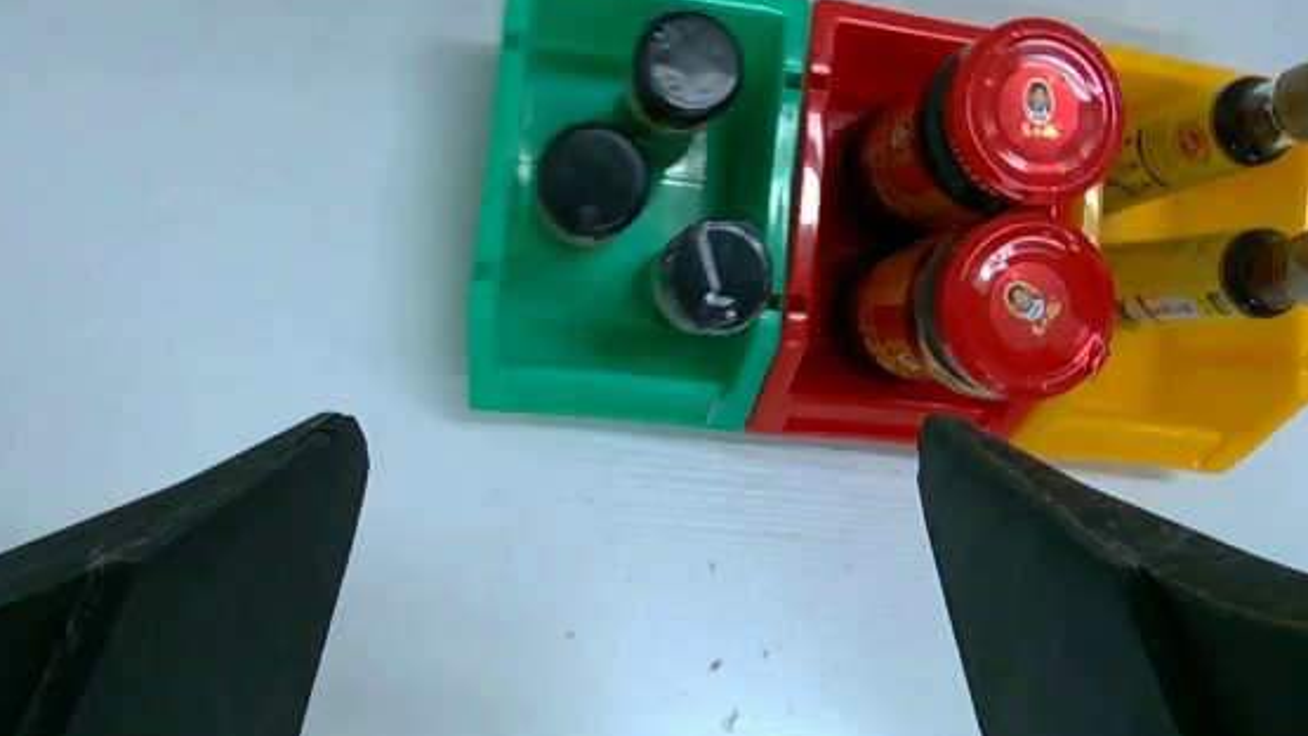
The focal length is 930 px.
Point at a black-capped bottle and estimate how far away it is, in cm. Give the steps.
Location: (592, 180)
Opposite edges: (550, 139), (632, 221)
Size in the image = sqrt((632 - 550)^2 + (221 - 139)^2) = 116 px
Physical size: about 4.0 cm
Depth = focal length * physical size / size in the image = 930 * 4.0 / 116 = 32.1 cm
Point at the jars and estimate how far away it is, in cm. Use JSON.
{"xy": [1019, 303], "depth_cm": 31.4}
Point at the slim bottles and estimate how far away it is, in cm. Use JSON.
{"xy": [1236, 279], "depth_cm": 35.8}
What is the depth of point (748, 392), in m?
0.389
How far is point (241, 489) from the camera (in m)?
0.108
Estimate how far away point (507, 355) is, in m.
0.388
